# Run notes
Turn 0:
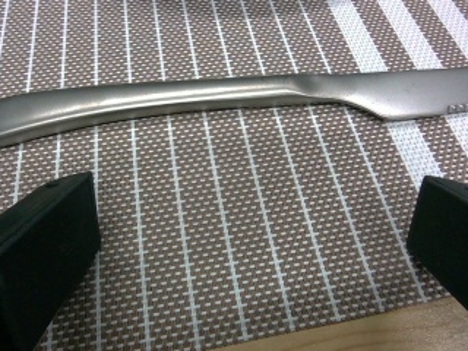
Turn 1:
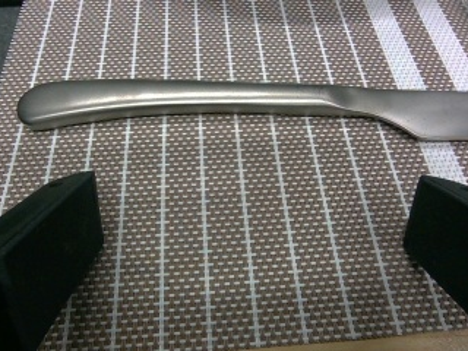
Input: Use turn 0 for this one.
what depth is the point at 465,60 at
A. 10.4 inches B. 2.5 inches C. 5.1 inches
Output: C.
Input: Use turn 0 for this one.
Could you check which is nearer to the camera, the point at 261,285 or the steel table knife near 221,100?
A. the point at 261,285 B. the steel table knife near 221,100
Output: A.
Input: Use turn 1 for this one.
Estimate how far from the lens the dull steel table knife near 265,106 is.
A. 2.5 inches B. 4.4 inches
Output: B.
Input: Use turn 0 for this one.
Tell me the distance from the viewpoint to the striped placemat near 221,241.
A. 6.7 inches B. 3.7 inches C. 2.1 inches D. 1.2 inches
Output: B.
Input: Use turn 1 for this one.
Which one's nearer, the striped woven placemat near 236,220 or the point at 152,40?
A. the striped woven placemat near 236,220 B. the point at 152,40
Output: A.
